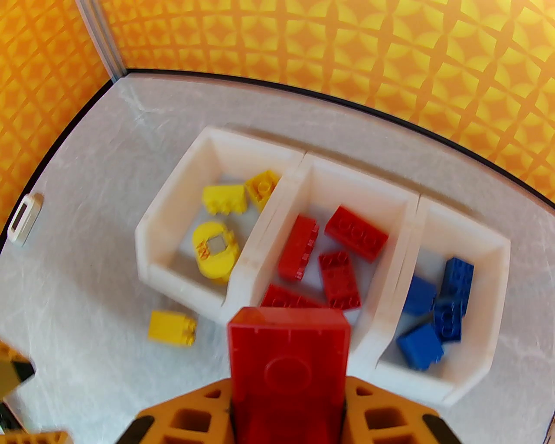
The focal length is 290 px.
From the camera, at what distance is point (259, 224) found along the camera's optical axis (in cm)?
25.5

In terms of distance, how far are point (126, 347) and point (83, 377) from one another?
9.1cm

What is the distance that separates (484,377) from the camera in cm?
25.0

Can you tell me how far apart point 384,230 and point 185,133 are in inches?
12.57

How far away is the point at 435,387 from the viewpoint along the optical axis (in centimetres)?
22.0

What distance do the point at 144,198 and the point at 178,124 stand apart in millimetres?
141

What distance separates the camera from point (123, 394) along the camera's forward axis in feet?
0.88

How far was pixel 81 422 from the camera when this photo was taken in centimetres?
24.6

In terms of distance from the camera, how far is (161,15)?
14.60 inches

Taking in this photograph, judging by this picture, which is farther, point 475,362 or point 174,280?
point 174,280

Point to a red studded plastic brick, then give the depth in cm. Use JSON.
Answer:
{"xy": [287, 359], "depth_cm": 7.1}

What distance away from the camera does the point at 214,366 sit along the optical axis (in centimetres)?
28.2

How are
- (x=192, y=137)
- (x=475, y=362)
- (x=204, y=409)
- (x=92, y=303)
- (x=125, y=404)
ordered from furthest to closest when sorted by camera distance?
(x=192, y=137), (x=92, y=303), (x=125, y=404), (x=475, y=362), (x=204, y=409)

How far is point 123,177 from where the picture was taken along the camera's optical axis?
1.266 feet

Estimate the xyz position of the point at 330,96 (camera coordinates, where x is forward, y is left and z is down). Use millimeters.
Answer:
(437, -83, -234)

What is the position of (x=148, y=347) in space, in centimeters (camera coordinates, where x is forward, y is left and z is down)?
(29.1, 15.0, 12.4)

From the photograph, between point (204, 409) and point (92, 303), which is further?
point (92, 303)

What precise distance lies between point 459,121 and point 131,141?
1.735 feet
